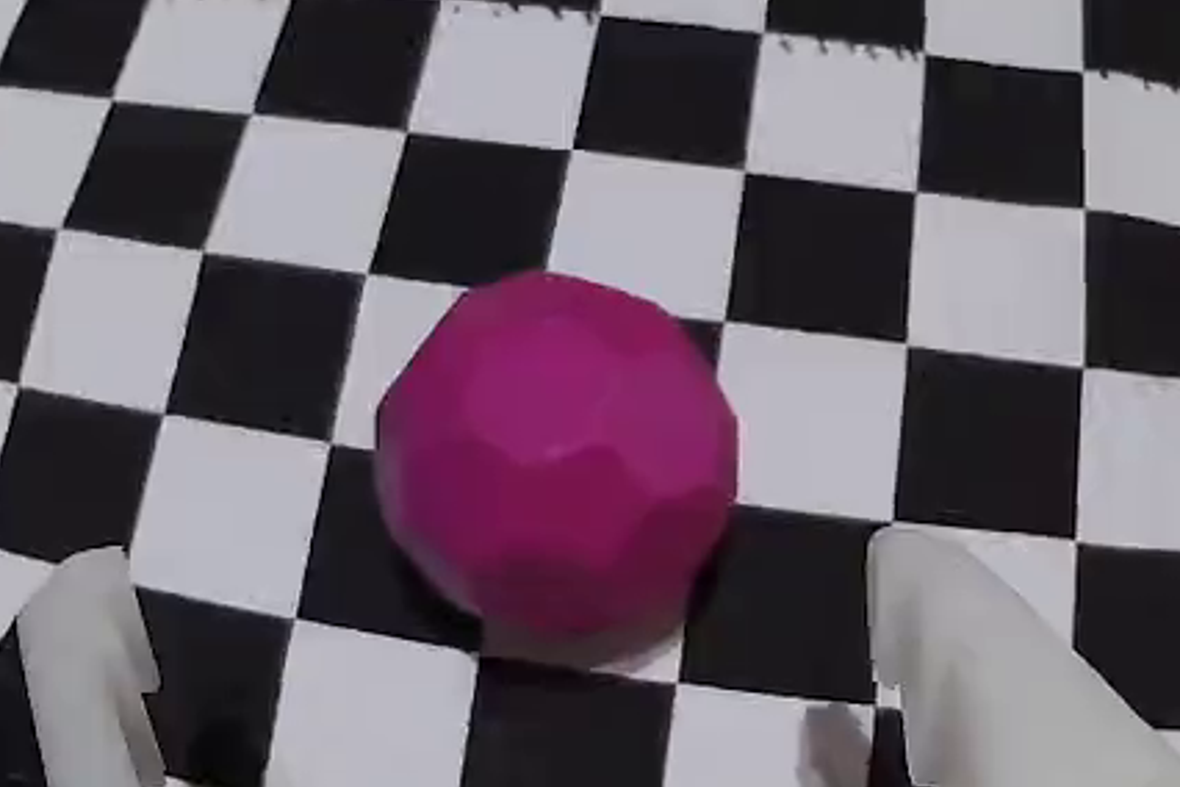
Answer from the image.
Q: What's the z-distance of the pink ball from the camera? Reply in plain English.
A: Its depth is about 5.0 in.
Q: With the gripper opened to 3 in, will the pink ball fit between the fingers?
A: Yes
